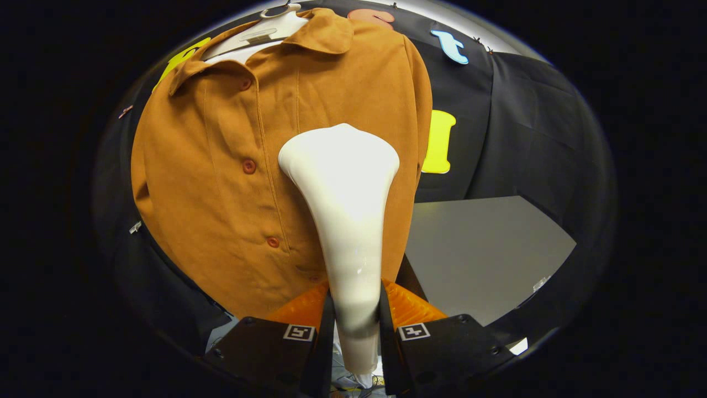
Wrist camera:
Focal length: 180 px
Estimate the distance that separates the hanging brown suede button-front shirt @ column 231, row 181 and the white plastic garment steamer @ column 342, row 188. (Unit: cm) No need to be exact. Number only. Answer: 12
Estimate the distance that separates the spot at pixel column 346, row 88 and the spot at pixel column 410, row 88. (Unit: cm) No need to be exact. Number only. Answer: 7
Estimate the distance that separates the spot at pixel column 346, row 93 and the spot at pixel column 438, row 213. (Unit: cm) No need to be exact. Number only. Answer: 31
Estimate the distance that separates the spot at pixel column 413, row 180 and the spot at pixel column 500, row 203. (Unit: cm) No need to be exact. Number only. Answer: 40
